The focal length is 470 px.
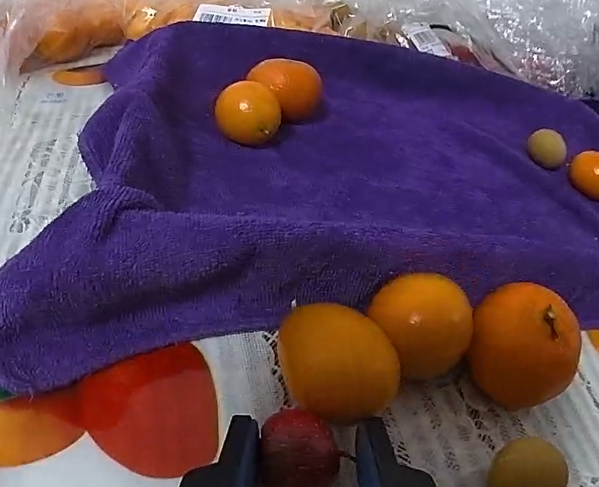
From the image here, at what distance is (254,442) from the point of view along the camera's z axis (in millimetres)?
106

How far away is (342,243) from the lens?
0.458 ft

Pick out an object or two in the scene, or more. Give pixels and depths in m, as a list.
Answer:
- purple towel (390, 210): 0.209 m
- small orange (596, 173): 0.259 m
- small greenish fruit (548, 147): 0.275 m
- small dark red fruit (299, 457): 0.104 m

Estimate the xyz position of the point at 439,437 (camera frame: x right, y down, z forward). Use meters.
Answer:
(0.044, 0.060, 0.133)

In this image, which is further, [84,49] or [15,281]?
[84,49]

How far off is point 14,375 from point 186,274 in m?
0.060

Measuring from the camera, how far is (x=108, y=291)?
0.401 feet

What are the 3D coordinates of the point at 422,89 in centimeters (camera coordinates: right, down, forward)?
(8.6, -11.1, 31.3)

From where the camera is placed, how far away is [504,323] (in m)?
0.132

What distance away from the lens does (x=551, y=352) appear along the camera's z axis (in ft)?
0.417

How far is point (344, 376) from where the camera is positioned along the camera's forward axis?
120 mm

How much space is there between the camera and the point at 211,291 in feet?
0.450

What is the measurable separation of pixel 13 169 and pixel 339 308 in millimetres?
173

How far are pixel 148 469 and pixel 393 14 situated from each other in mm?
364

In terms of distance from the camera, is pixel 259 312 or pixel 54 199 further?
pixel 54 199

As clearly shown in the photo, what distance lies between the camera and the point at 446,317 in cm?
13.2

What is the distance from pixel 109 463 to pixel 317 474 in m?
0.056

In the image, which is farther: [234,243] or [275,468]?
[234,243]
